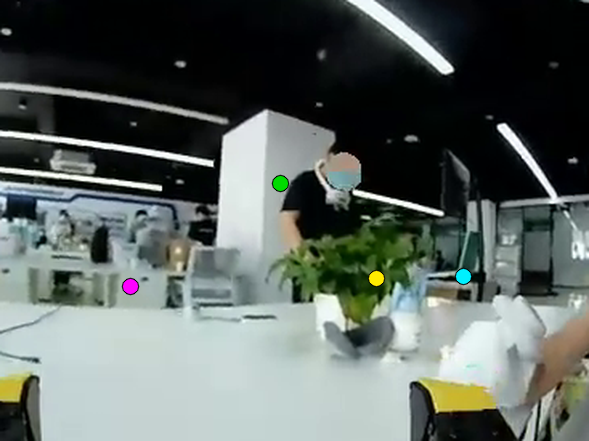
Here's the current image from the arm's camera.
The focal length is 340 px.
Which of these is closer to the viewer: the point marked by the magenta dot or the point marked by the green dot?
the point marked by the magenta dot
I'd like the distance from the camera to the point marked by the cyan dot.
about 1612 mm
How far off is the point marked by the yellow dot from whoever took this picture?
about 779 mm
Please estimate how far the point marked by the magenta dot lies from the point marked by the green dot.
about 1747 mm
